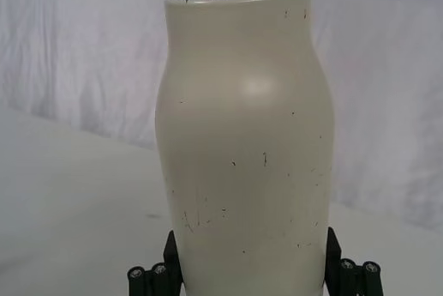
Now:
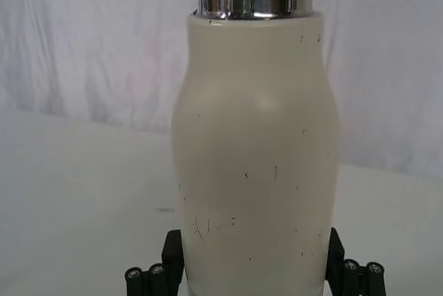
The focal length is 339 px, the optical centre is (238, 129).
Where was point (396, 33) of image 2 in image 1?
[353, 95]
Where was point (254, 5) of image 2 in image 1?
moved
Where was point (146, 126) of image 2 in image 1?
[132, 140]
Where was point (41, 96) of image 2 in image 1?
[35, 99]
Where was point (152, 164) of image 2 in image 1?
[139, 176]
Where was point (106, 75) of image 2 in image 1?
[103, 90]
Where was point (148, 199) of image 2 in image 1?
[137, 206]
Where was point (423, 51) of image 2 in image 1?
[372, 112]
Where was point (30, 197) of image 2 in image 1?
[32, 194]
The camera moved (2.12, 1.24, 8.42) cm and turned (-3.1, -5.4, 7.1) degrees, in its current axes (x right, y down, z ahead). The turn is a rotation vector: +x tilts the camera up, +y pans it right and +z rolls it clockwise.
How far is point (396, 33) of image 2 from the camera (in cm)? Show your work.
Match in image 1: (353, 95)
Lens distortion: small
With the camera's turn undone = (353, 95) rotated by (3.1, 5.4, -7.1) degrees = (384, 58)
Disparity in y = 58 - 33 = 25 px
Pixels from centre = 58 - 129 = -71 px
Depth = (focal length × move down - pixels from centre × move ahead) / disparity = (339 × 1.24 - (-71) × 8.42) / 25 = (420.36 - (-597.82)) / 25 = 1018.18 / 25 = 40.7 cm
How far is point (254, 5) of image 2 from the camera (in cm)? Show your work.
Match in image 1: it moved, so can't triangulate
Estimated depth ≈ 10.0 cm
